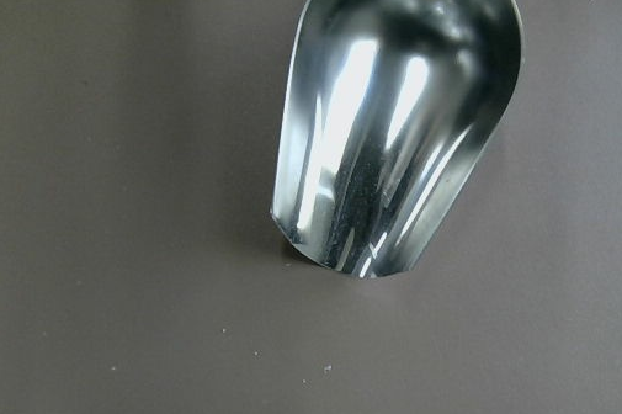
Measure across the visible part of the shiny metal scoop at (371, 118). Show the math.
Actual size ≈ 9.1 cm
Edges: (286, 107), (490, 134)
Size in pixels = sqrt((490 - 286)^2 + (134 - 107)^2) = 206 px
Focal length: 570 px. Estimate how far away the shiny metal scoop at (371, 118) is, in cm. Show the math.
Depth = focal length * actual size / size in pixels = 570 * 9.1 / 206 = 25.2 cm
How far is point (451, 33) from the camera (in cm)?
25.9
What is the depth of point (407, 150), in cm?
26.2
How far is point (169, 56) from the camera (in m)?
0.279
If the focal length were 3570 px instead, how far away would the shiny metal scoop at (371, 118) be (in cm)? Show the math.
Depth = focal length * actual size / size in pixels = 3570 * 9.1 / 206 = 157.7 cm
